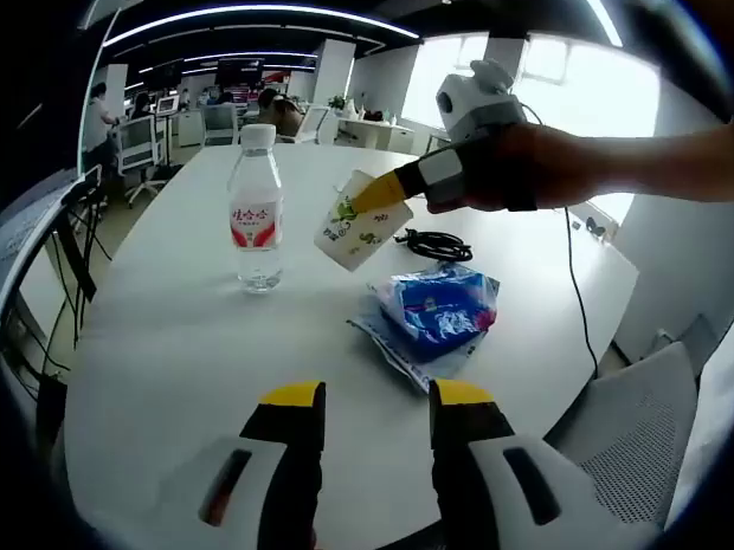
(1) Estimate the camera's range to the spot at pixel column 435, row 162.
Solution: 0.171 m
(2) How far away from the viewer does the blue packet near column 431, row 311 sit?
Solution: 0.257 m
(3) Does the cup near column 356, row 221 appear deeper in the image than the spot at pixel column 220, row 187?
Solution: No
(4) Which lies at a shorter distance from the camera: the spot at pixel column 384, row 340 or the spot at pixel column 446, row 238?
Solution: The spot at pixel column 384, row 340
